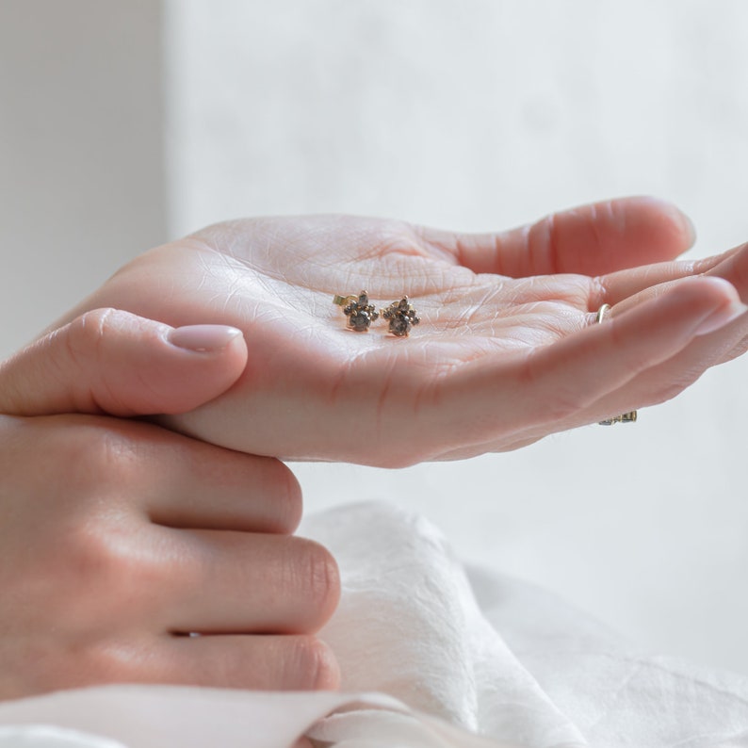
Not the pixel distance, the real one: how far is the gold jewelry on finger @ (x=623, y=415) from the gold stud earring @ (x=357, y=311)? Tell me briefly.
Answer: Looks like 5.3 centimeters.
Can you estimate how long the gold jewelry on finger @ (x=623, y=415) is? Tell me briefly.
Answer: Roughly 2.1 centimeters.
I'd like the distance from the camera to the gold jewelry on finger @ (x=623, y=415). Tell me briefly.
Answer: Around 27.0 centimeters.
